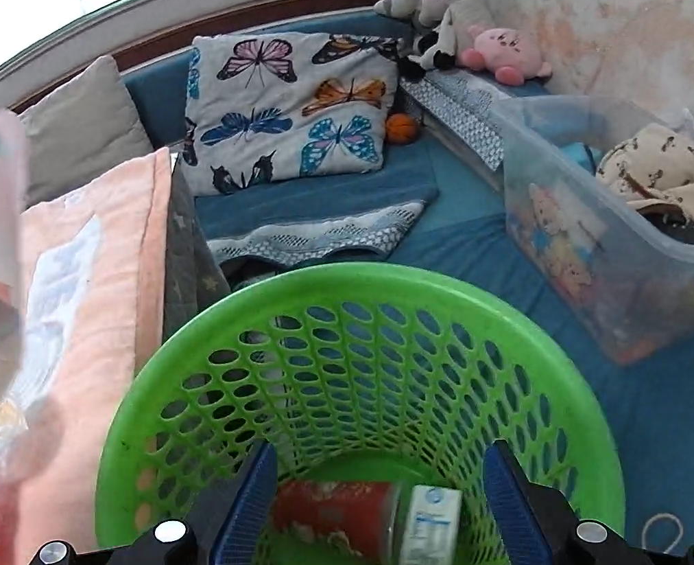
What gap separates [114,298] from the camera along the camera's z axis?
306 millimetres

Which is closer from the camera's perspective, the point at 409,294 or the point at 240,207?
the point at 409,294

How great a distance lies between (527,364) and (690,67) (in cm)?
65.6

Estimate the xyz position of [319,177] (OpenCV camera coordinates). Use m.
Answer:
(-0.068, -0.256, 1.007)

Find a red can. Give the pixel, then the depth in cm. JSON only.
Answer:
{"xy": [336, 509], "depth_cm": 31.5}

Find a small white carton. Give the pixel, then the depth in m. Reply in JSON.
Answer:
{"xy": [432, 536], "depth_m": 0.292}

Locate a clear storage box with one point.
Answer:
(638, 241)

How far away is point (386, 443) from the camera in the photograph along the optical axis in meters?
0.39

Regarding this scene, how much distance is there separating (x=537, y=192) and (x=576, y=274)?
141 millimetres

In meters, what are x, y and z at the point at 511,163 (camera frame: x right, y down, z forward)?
(0.270, -0.206, 0.651)

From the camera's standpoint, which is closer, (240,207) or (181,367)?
(181,367)

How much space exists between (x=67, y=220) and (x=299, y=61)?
31.67 inches

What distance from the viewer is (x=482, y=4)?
914mm

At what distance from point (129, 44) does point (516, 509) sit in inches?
76.38

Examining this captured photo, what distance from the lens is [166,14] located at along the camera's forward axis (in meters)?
1.46

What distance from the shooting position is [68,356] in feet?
0.88

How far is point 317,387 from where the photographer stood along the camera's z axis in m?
0.33

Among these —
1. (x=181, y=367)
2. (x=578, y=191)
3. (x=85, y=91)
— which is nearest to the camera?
(x=181, y=367)

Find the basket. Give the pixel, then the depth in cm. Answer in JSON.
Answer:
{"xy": [363, 282], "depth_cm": 26.1}

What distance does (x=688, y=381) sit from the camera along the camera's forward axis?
45.6 centimetres

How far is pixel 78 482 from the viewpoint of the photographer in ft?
0.62
